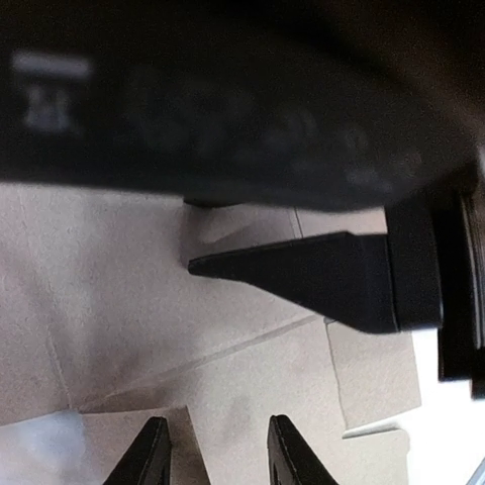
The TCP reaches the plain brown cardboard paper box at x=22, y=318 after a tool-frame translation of 6.3 centimeters left, 1.9 centimeters up and 2.1 centimeters forward.
